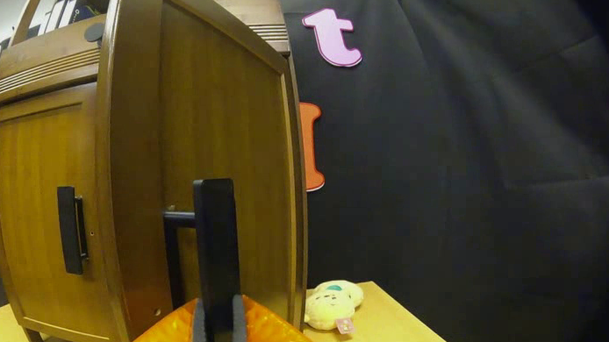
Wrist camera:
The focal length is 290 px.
The image puts the yellow plush toy at [332, 304] at a depth of 65 centimetres.
From the viewpoint of this photo, pixel [380, 279] is 98 centimetres away.
Pixel [51, 32] sits 30 centimetres from the camera.
Taking depth into account, the yellow plush toy at [332, 304] and pixel [69, 91] are 78 centimetres apart.
Measured in 3D, the distance from pixel [101, 288] to pixel [437, 218] is 105 centimetres.
When pixel [437, 218] and pixel [69, 91] are compared by distance to the camera, the closer is pixel [69, 91].
